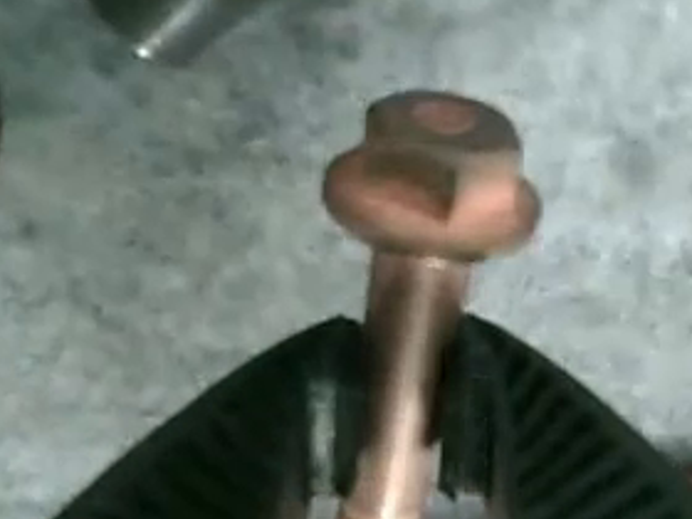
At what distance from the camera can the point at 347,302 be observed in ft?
0.53

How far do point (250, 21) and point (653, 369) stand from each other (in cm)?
7.7

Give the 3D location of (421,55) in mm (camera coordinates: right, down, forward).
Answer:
(9, -26, 138)

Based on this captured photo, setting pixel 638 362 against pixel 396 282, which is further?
pixel 638 362

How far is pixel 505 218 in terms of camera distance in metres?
0.11

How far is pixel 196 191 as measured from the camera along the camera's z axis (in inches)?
5.95

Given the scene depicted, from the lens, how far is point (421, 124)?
10.8 cm

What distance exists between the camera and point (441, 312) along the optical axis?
4.60 inches

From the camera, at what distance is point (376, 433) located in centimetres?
12.2

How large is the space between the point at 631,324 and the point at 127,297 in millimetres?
71

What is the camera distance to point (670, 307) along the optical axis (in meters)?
0.16

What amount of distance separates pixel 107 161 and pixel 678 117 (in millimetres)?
75

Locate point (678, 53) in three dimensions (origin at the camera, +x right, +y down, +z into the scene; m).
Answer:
(0.042, -0.026, 0.135)

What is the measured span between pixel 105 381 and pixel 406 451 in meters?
0.06

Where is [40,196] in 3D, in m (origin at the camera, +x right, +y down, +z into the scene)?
(-0.040, -0.009, 0.153)

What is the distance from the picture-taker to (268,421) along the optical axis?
0.11m

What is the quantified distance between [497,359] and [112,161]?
0.198ft

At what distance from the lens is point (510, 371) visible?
11.8 centimetres
